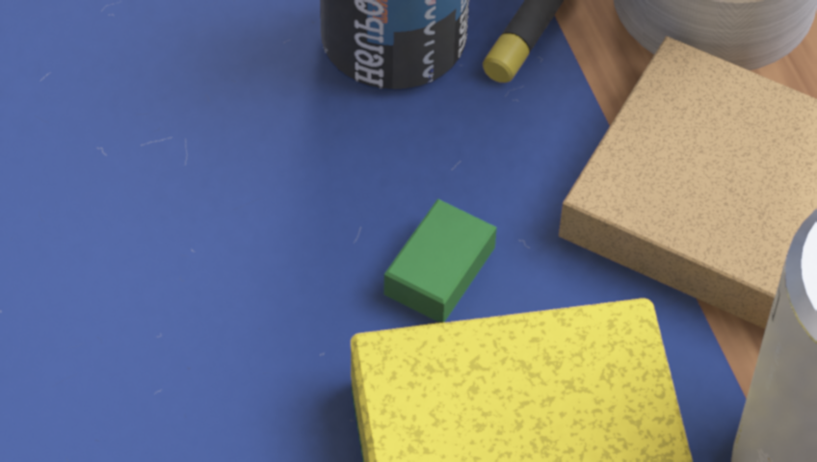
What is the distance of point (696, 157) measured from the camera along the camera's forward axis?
0.779m

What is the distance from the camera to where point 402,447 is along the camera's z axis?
703 mm

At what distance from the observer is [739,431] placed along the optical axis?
0.717 metres

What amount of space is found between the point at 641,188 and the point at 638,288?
0.112 feet

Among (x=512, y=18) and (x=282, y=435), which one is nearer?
(x=282, y=435)

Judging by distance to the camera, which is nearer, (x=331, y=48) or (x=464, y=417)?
(x=464, y=417)

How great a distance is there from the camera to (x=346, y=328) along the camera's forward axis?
0.764 metres

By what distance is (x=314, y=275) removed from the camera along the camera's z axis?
0.776m

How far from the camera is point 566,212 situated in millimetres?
771

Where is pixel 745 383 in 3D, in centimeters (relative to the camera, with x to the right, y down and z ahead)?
(11.1, 5.0, 75.4)

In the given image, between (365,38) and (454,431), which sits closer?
(454,431)

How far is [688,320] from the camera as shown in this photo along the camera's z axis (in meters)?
0.768

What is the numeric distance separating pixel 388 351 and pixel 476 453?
0.045m

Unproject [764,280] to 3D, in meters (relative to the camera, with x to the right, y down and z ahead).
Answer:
(0.117, 0.016, 0.751)

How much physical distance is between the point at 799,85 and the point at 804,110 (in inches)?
1.38

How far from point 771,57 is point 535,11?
0.286ft

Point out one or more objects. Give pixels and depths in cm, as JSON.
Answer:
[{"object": "box", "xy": [700, 181], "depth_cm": 77.3}]

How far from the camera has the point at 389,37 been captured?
2.593 ft
